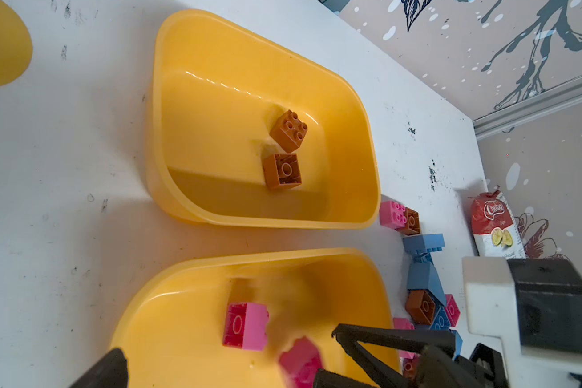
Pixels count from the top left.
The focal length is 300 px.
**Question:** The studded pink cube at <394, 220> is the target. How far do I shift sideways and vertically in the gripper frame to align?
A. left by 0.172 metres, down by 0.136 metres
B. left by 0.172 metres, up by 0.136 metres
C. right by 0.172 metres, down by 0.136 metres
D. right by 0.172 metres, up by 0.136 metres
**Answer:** C.

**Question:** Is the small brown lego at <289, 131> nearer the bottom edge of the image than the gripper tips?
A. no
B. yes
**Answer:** A.

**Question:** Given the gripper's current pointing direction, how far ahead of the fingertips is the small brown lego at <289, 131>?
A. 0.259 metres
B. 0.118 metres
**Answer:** A.

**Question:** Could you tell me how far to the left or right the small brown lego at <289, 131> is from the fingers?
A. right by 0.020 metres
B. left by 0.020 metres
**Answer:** A.

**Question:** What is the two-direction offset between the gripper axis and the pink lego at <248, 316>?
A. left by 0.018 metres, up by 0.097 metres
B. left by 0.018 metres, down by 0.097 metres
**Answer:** B.

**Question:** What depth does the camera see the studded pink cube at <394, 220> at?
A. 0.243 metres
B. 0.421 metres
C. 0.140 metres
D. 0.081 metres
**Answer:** B.

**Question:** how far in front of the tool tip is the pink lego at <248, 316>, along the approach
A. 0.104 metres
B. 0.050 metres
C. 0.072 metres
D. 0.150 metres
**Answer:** A.

